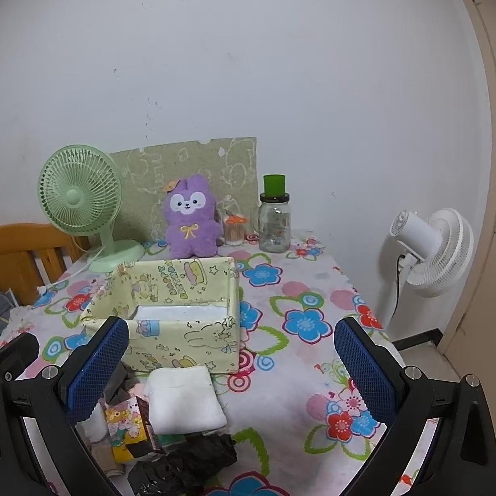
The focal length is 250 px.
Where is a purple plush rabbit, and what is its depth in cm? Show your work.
Pixel: (191, 218)
Edge pixels: (165, 219), (215, 215)
Span in pixels = √((215 - 165)² + (219 - 215)²) = 50 px
Real span ≈ 12.8 cm
Depth = focal length × real span / span in pixels = 250 × 12.8 / 50 = 64.0 cm
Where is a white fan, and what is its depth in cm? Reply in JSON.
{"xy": [430, 251], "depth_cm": 54.9}
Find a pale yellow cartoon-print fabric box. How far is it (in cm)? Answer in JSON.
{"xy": [189, 341], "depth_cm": 26.4}
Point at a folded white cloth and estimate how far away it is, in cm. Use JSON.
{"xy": [184, 399], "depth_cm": 21.8}
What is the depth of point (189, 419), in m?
0.197
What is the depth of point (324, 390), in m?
0.256
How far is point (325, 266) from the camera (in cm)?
53.0
